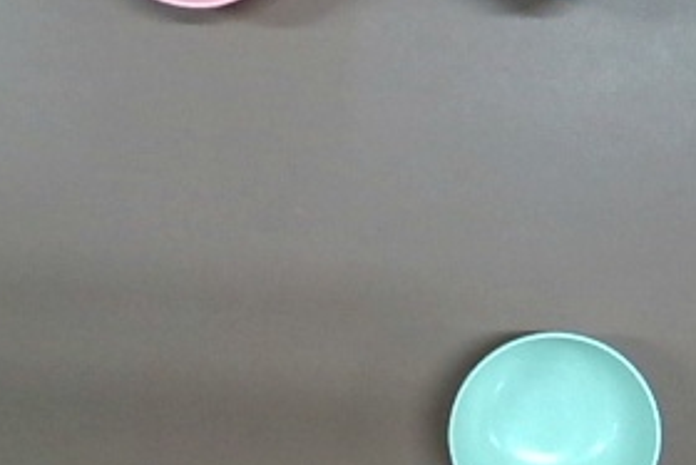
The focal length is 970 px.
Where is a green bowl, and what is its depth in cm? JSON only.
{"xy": [555, 433], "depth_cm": 65.2}
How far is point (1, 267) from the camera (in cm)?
66.9
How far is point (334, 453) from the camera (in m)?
0.670
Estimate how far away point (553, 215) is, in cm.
64.9
